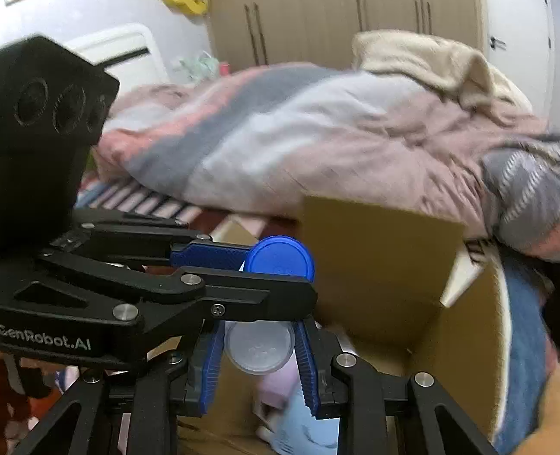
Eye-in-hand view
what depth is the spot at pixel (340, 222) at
roughly 196 millimetres

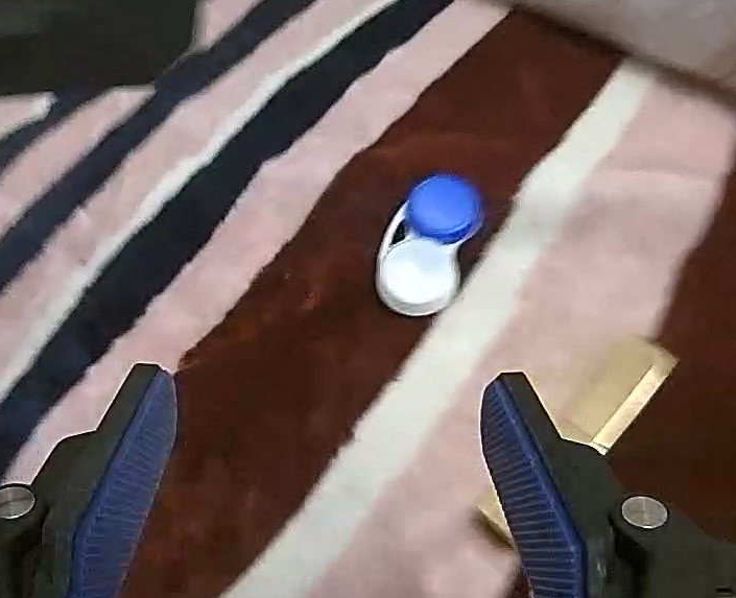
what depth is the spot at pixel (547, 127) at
roughly 292 millimetres

